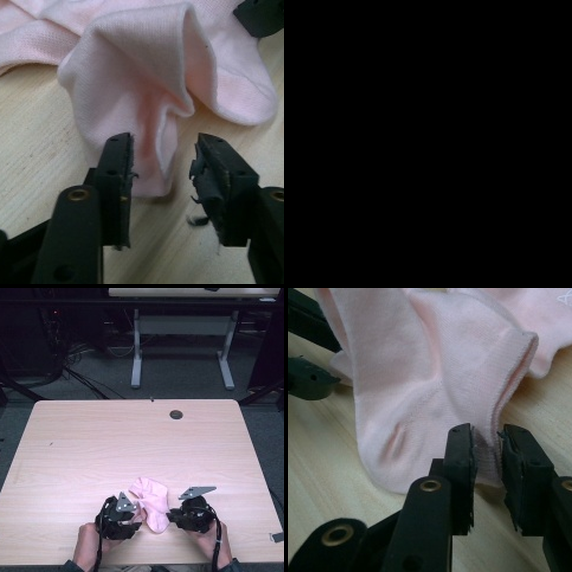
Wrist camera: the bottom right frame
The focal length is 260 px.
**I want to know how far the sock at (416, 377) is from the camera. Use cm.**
12.6 cm

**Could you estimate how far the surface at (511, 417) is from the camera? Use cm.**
12.3 cm

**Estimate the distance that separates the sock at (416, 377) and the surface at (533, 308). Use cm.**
6.9 cm

